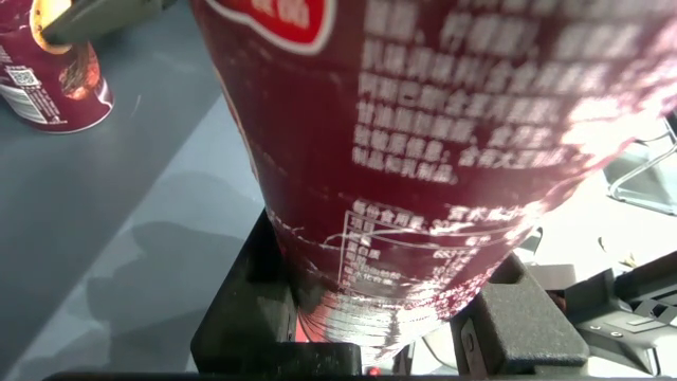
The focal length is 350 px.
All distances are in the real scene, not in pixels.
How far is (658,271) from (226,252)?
28.6 centimetres

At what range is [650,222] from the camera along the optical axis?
0.657 metres

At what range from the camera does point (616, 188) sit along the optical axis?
62.6 centimetres

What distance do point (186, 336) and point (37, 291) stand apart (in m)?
0.084

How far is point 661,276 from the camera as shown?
0.223 metres

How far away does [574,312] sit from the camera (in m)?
0.282

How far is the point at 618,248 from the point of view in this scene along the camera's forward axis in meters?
0.599

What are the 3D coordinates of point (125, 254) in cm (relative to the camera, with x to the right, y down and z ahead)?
(-13.2, 3.7, 21.9)

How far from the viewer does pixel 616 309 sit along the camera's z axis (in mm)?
246

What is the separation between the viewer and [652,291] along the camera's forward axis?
227 millimetres

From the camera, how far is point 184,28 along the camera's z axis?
363 mm

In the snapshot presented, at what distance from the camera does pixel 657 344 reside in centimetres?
27.6

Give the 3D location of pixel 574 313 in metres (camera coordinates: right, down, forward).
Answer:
(0.195, 0.096, 0.282)

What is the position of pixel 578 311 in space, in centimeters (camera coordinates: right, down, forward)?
(19.5, 9.3, 27.8)
